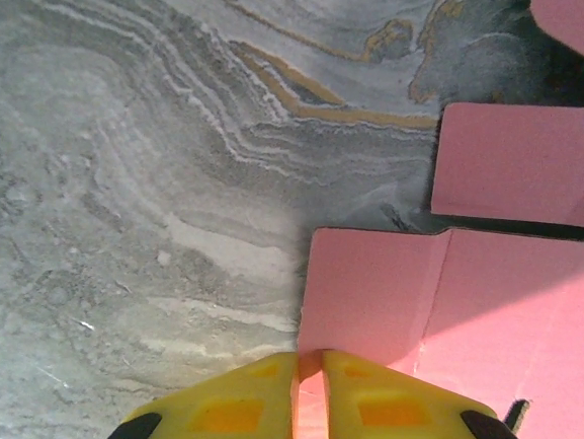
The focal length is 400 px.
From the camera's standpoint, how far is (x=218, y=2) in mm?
61

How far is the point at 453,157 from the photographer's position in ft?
0.262

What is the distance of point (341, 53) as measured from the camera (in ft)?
0.226

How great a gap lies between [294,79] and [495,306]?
64mm

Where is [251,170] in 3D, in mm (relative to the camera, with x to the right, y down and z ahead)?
(-7, -9, 72)

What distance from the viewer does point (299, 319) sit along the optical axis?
0.292ft

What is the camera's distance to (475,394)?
0.096 m

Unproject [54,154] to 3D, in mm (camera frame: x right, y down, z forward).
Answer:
(-37, -10, 62)

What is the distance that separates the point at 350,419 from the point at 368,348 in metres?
0.028

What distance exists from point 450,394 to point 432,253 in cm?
2.7

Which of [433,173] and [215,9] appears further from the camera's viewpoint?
[433,173]

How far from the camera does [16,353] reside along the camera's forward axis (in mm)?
73

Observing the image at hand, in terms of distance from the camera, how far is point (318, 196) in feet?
0.257

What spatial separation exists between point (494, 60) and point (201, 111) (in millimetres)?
58

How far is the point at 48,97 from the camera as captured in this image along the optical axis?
0.059m

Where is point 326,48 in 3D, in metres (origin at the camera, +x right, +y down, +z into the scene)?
(0.006, -0.029, 0.068)

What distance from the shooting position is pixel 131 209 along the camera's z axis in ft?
0.227

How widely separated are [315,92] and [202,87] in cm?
1.9
